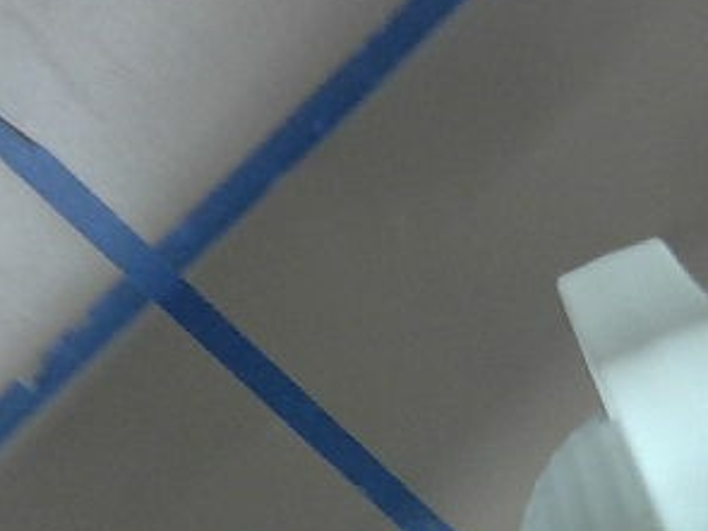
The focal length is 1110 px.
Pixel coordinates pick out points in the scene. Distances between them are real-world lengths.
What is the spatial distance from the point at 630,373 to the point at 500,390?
15.0 cm

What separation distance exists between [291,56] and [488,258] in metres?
0.066

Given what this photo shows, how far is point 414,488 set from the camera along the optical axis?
29.1 cm

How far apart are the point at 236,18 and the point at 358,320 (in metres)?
0.077

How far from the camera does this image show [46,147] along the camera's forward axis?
0.283 metres

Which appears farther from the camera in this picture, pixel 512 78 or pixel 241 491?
pixel 241 491

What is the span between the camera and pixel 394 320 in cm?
28.1

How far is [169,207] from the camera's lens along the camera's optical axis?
282mm

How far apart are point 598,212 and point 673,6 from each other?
0.049 meters

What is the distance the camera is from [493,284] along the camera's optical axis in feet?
0.903

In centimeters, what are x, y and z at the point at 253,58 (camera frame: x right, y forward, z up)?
(-2.3, 27.2, 4.8)

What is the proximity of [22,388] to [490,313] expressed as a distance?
12.2cm

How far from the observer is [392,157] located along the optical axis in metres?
0.271

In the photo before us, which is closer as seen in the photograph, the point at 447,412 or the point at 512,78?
the point at 512,78

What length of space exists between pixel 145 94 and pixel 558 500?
5.97 inches

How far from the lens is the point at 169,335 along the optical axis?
0.945 ft

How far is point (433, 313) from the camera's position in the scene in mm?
279

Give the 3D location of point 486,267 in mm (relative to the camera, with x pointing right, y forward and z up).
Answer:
(33, 274, -1)

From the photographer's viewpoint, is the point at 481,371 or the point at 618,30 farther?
the point at 481,371

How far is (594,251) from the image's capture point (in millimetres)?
270

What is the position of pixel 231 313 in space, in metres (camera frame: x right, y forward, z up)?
(-0.031, 0.285, -0.012)
